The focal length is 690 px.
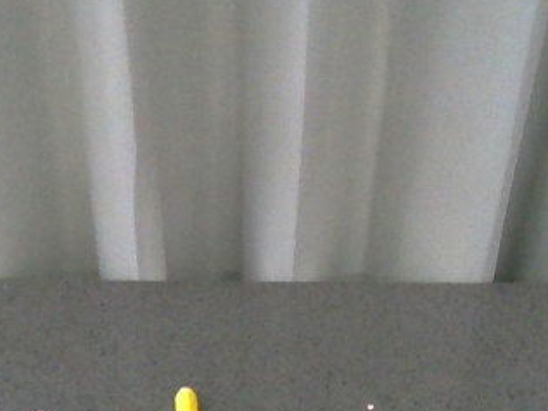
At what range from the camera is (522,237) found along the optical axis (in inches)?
26.31

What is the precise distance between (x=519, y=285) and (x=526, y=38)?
0.24 meters

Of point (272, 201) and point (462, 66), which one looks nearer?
point (462, 66)

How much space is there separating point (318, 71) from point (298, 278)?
202 mm

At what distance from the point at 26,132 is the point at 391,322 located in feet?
1.19

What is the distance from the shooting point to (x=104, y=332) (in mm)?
565

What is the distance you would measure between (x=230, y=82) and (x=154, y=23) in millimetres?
82

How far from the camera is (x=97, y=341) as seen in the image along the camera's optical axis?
1.822 feet

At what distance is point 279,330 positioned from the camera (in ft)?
1.90

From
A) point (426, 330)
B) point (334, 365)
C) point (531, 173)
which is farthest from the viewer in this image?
point (531, 173)

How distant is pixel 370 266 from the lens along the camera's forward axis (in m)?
0.68

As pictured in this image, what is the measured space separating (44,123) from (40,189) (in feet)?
0.22

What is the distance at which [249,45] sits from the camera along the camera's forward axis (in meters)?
0.56

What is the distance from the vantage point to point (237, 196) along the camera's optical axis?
2.083 feet

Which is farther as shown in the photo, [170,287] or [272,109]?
[170,287]

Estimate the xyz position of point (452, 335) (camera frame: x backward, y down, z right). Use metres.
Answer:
(-0.583, 0.108, 0.146)

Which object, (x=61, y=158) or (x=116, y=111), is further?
(x=61, y=158)

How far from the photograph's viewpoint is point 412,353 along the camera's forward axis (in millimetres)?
561

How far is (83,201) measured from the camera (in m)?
0.64

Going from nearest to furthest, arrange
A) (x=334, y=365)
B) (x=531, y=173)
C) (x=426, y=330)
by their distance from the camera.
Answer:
(x=334, y=365), (x=426, y=330), (x=531, y=173)

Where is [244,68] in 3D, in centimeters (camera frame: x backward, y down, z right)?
(-57.3, -11.3, -2.5)

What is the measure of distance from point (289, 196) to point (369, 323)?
129 mm

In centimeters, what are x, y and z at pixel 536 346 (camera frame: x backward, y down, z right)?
(-57.6, 11.5, 21.2)
